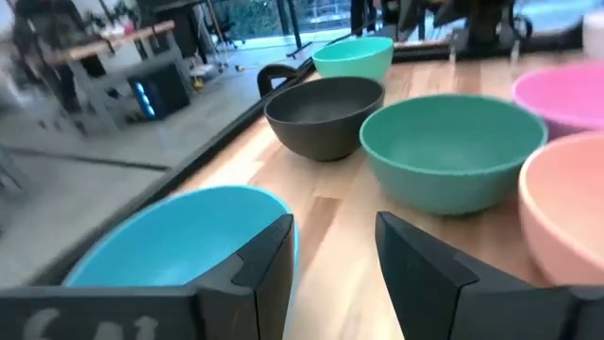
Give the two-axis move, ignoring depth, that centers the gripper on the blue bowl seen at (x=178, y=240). Left by 11.5 cm, down by 8.3 cm
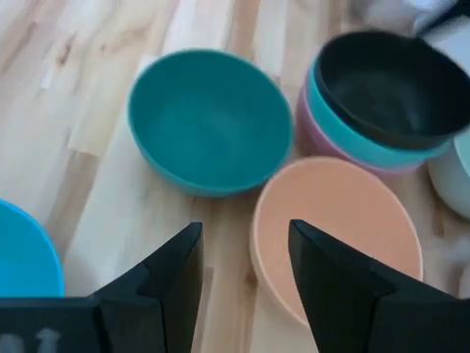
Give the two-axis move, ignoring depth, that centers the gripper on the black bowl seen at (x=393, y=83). Right by 18.9 cm, up by 3.6 cm
